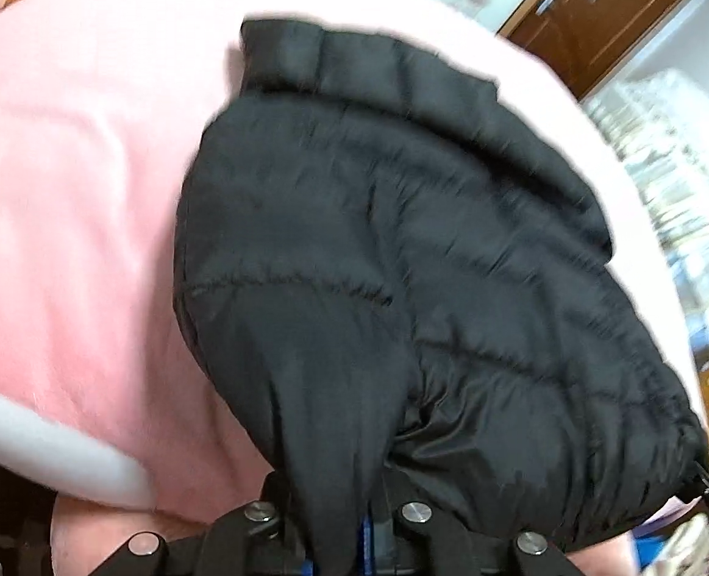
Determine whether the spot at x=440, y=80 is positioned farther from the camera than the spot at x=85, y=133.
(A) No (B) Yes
B

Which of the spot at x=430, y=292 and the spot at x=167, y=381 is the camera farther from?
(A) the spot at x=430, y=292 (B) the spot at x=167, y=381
A

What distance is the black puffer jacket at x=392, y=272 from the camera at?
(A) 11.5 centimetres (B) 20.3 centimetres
B

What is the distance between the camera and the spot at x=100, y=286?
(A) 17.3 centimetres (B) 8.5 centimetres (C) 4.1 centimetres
A

